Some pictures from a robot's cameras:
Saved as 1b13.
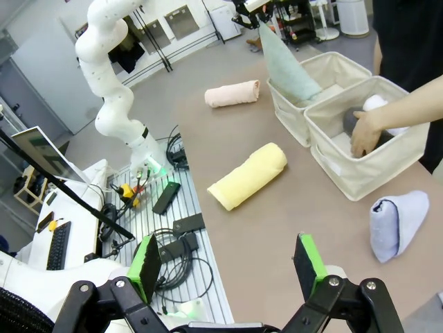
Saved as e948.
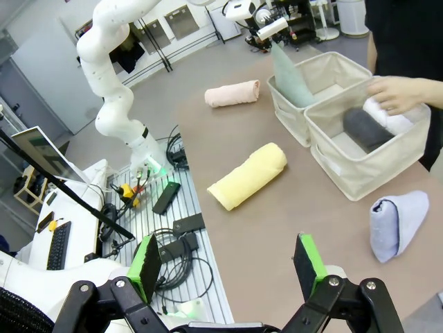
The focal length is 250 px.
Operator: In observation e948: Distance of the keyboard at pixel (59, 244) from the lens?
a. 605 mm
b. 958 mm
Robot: b
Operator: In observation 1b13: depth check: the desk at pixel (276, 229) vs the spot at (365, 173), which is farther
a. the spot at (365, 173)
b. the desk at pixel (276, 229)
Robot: b
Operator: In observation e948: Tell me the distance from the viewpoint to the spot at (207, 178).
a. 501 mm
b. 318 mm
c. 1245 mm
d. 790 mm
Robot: d
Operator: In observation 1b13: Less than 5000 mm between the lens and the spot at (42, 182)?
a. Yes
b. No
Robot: a
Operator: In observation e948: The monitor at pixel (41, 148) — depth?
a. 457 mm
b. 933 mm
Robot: b
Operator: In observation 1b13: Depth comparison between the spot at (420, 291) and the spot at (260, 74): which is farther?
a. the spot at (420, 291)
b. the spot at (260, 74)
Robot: b
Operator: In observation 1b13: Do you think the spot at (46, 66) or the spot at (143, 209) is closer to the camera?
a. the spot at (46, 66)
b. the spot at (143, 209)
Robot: b
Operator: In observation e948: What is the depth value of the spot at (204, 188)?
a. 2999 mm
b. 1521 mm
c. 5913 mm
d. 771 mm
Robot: d
